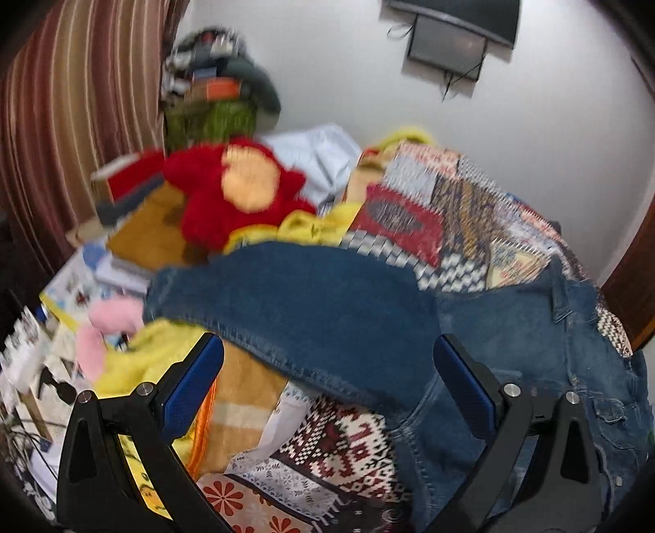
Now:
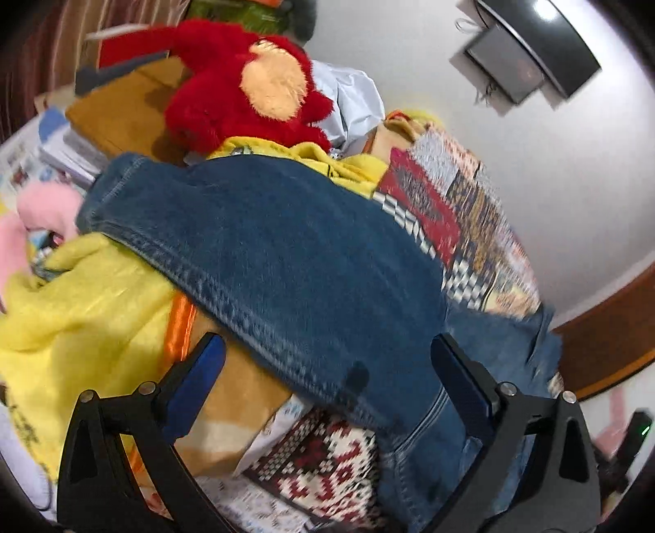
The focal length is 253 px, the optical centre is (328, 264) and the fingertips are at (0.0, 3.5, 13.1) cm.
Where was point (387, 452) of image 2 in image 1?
[394, 429]
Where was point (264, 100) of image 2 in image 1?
[245, 199]
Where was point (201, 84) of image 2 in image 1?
[196, 205]
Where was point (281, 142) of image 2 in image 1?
[269, 223]
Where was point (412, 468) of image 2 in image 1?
[422, 442]
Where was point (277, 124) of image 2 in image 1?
[261, 212]
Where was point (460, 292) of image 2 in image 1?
[458, 282]
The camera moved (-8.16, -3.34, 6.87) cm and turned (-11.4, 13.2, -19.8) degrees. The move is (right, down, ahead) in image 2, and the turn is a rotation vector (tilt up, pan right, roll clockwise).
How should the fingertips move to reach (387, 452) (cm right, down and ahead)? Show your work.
In image 1: (394, 429)
Lens distortion: too large to triangulate
Estimated depth ~ 15.9 cm
Right of the camera ~ 4.8 cm
Down from the camera ~ 15.4 cm
From the fingertips = (right, down, depth) - fingertips = (4.8, 15.4, 15.9) - (0.0, 3.5, 13.1) = (4.8, 11.9, 2.8) cm
Would the fingertips close on that exact spot? no
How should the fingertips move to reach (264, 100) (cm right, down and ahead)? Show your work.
In image 1: (245, 199)
Lens distortion: too large to triangulate
Estimated depth ~ 24.6 cm
Right of the camera ~ -7.6 cm
Down from the camera ~ -19.3 cm
From the fingertips = (right, down, depth) - fingertips = (-7.6, -19.3, 24.6) - (0.0, 3.5, 13.1) = (-7.6, -22.8, 11.5) cm
Would the fingertips close on that exact spot? no
